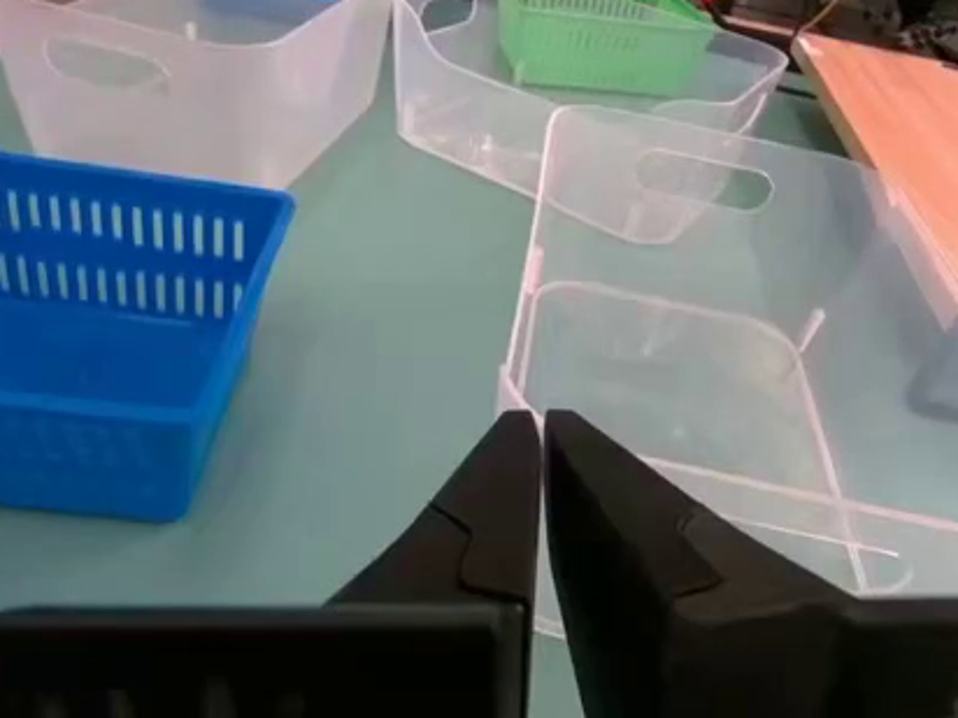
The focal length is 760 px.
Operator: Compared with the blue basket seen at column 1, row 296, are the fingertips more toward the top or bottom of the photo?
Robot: Bottom
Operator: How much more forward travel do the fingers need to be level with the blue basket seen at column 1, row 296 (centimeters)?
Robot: Approx. 18.6cm
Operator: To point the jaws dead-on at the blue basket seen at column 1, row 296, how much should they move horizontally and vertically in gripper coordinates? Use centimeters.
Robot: Left by 20.4cm, then down by 3.7cm
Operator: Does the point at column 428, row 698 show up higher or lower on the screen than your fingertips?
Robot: Lower
